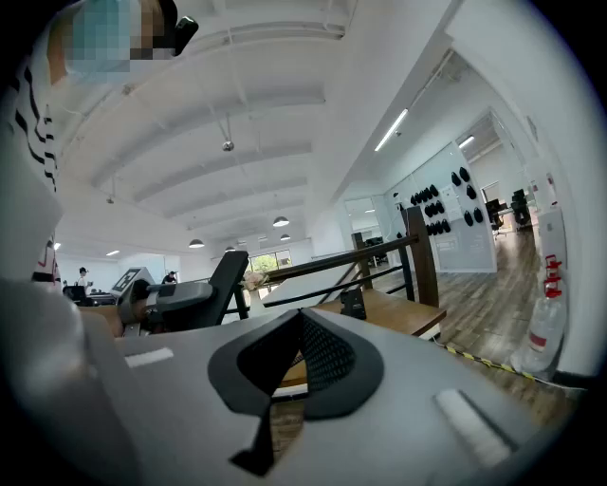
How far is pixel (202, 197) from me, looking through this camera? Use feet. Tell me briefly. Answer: About 14.4 feet.
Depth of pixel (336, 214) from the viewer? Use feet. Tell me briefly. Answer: Around 13.8 feet.
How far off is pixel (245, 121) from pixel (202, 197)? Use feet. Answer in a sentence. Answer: The distance is about 10.5 feet.
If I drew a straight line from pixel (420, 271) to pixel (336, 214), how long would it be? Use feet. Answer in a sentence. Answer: I get 10.4 feet.
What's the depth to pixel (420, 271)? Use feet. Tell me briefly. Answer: Around 4.0 feet.
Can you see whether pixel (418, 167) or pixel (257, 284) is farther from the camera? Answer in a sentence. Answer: That would be pixel (418, 167).
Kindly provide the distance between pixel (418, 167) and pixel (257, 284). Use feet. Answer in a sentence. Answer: I get 13.6 feet.
